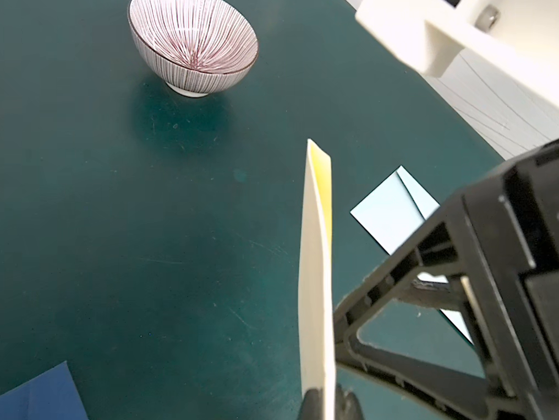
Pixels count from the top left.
Estimate, in the real 3D scene, the distance from point (301, 58) to point (70, 74). [m]
0.255 m.
Quick one: depth of point (88, 38), in m?
0.376 m.
depth of point (182, 94)
[m]
0.374 m.
How far does the camera sit from point (70, 74), in m?
0.348 m.
Find the distance between point (130, 221) and the camera. [m]
0.295 m.
What's the depth to point (119, 149), in m?
0.324 m.
Estimate depth: point (98, 315). [m]
0.257 m.
